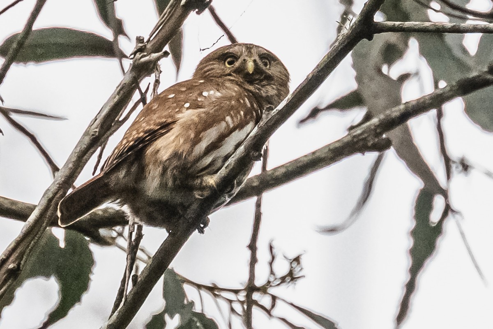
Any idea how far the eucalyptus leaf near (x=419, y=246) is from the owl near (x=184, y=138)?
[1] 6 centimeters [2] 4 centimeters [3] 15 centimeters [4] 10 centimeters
3
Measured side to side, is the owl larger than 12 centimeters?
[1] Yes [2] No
2
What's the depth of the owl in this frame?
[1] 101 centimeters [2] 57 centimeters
2
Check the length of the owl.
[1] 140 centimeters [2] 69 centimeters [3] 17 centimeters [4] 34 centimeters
3
